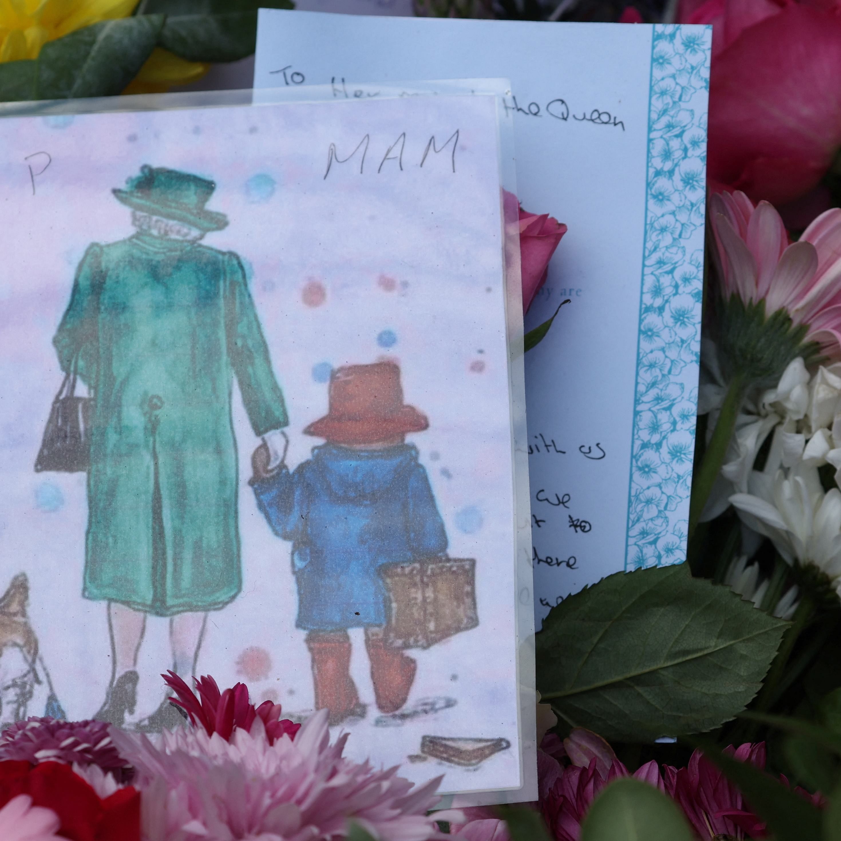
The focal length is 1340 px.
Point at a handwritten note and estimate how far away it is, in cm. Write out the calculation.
Location: (601, 265)
Endpoints: (493, 23), (677, 561)
Span in the image = sqrt((677 - 493)^2 + (561 - 23)^2) = 569 px
True span: about 16.7 cm
Distance from the camera = focal length * true span / span in the image = 1340 * 16.7 / 569 = 39.3 cm
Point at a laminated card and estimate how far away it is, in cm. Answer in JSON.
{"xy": [188, 424], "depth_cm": 35.5}
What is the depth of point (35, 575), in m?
0.345
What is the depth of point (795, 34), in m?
0.429
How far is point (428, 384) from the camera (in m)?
0.354
